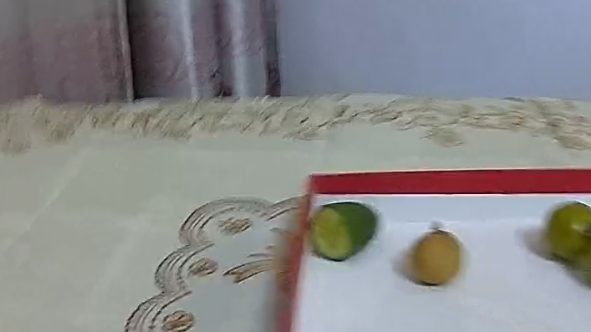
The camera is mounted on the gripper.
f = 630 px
<question>Would rotating the camera to the right push the small tan fruit at (436,255) further from the centre of view?</question>
<answer>No.</answer>
<question>Suppose a robot drags the small tan fruit at (436,255) a little to the left. Relative to the image, is that toward the centre or away from the centre?</question>
<answer>Toward the centre.</answer>
